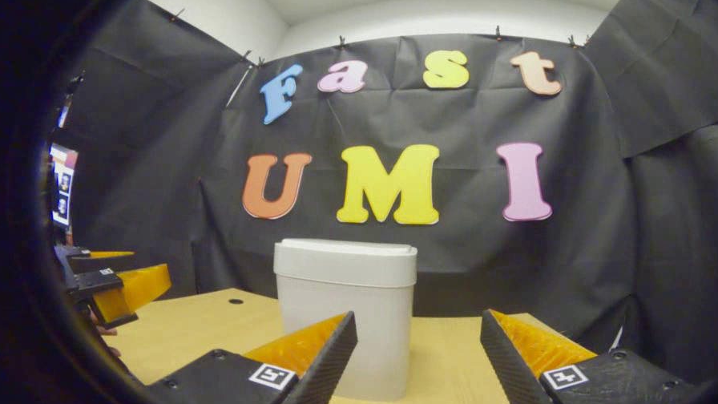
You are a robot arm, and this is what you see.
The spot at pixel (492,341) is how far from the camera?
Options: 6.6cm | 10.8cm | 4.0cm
10.8cm
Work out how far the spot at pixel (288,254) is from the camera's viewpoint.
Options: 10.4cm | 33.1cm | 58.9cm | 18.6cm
33.1cm
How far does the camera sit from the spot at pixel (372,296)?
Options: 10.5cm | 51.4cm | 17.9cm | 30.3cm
30.3cm
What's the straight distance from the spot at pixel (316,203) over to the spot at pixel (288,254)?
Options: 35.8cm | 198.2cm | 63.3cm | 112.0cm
63.3cm
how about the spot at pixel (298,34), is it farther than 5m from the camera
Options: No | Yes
No
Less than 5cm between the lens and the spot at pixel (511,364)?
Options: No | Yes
No
